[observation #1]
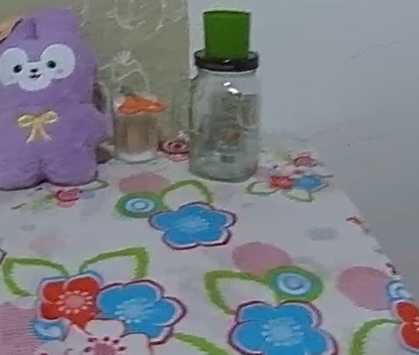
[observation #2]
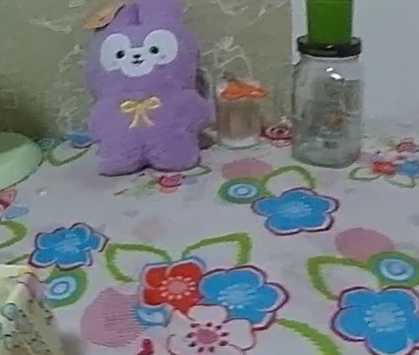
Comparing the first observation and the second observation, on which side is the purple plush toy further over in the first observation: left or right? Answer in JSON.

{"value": "left"}

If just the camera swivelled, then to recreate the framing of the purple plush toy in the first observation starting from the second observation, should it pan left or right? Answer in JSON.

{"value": "right"}

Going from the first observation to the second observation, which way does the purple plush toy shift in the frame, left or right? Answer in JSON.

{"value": "right"}

